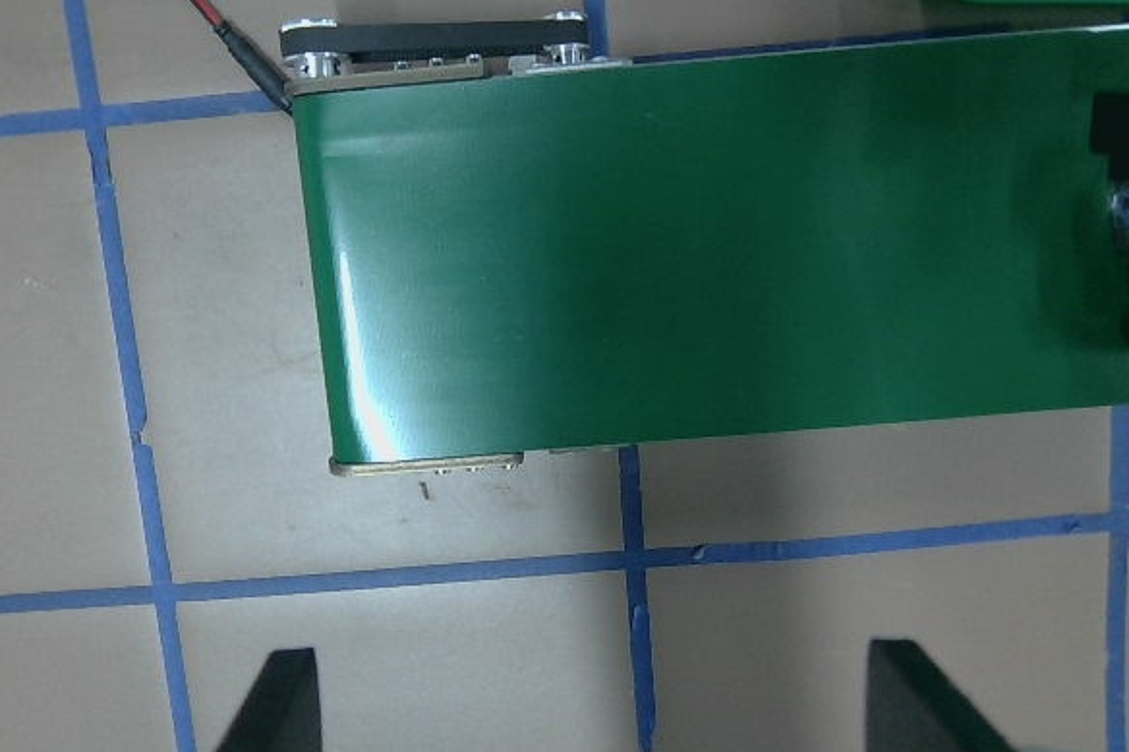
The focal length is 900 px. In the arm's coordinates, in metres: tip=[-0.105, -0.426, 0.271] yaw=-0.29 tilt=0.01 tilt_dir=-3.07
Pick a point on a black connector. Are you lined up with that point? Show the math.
Black connector: at (260, 66)
Where the gripper would land: (555, 423)
Offset right in the image ≈ -0.132 m
Offset up in the image ≈ 0.156 m
Image right, in the arm's axes = (cos(yaw), sin(yaw)) = (cos(-0.29), sin(-0.29)) = (0.958, -0.286)
Image up, in the arm's axes = (-sin(yaw), cos(yaw)) = (0.286, 0.958)
Move = offset right · image right + offset up · image up = -0.132 · (0.958, -0.286) + 0.156 · (0.286, 0.958) = (-0.082, 0.187) m
Target = tip + move = (-0.105, -0.426) + (-0.082, 0.187) = (-0.187, -0.239) m
Length of the move = √((-0.082)² + 0.187²) = 0.204 m
Lined up (within 0.02 m)? 0.204 ≥ 0.02, so no
